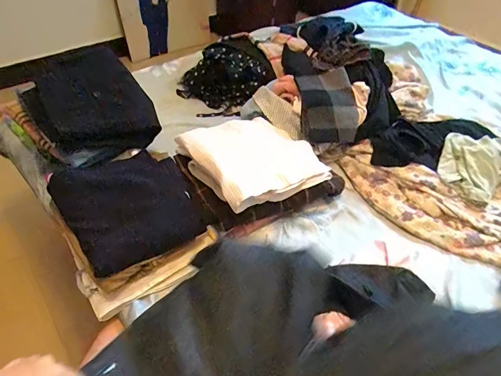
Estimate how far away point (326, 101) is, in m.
0.942
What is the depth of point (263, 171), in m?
0.818
